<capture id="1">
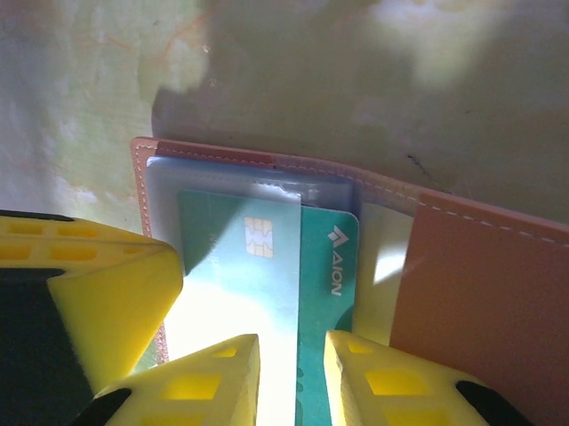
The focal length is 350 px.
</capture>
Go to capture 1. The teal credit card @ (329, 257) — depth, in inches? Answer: 3.4
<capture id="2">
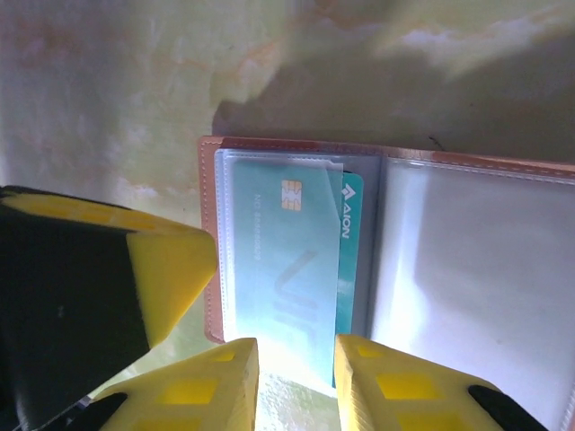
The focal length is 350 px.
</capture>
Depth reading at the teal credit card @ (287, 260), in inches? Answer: 5.4
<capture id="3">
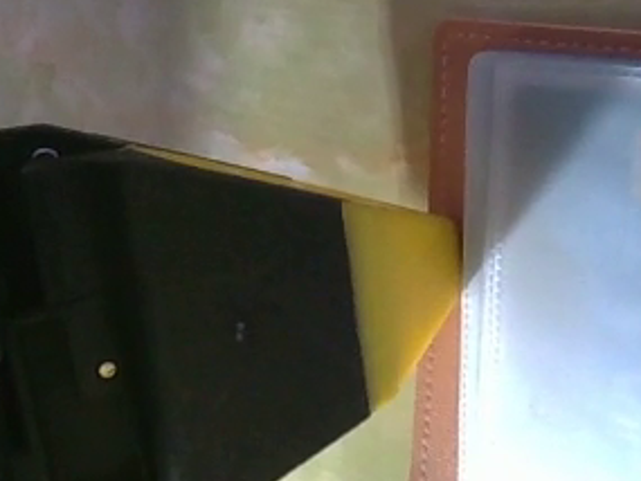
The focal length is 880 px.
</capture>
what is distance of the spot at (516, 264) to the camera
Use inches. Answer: 6.0
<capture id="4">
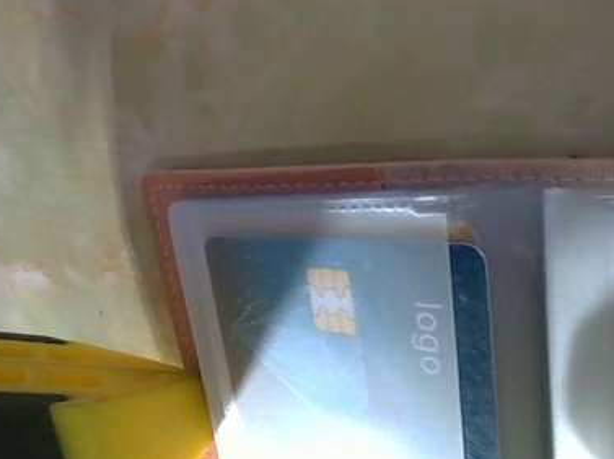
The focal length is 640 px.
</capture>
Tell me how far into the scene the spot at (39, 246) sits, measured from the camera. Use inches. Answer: 6.8
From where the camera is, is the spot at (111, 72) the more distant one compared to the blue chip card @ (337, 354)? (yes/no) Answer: Yes
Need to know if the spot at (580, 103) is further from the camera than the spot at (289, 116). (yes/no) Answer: No
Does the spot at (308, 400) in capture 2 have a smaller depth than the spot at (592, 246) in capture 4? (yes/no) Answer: No
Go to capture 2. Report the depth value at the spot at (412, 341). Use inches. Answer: 4.6
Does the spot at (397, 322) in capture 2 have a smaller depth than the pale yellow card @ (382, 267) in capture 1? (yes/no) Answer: No
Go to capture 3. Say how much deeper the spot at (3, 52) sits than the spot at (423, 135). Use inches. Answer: 4.2
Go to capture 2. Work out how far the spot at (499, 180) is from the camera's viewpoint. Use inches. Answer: 3.7
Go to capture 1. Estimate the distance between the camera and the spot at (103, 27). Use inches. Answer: 4.7
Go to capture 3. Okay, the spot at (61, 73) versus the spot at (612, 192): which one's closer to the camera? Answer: spot at (612, 192)
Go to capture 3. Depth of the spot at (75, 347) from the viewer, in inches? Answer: 5.2
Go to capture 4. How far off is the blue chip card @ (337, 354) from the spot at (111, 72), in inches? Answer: 3.0
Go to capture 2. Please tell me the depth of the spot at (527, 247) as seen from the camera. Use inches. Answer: 3.7
